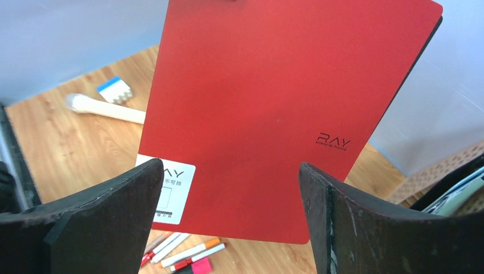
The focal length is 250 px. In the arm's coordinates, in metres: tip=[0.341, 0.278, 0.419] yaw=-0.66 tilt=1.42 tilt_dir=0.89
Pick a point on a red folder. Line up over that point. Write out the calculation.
Red folder: at (281, 72)
Going straight down, the gripper lands at: (223, 219)
Offset right in the picture ≈ 0.046 m
Offset up in the picture ≈ 0.101 m
Picture right, in the arm's axes = (cos(yaw), sin(yaw)) = (cos(-0.66), sin(-0.66)) = (0.790, -0.613)
Picture up, in the arm's axes = (-sin(yaw), cos(yaw)) = (0.613, 0.790)
Move = offset right × picture right + offset up × picture up = 0.046 × (0.790, -0.613) + 0.101 × (0.613, 0.790) = (0.098, 0.052) m
Goal = tip + move = (0.341, 0.278) + (0.098, 0.052) = (0.439, 0.330) m
Length of the move = √(0.098² + 0.052²) = 0.111 m
Lined up already (within 0.02 m)? 0.111 ≥ 0.02, so no
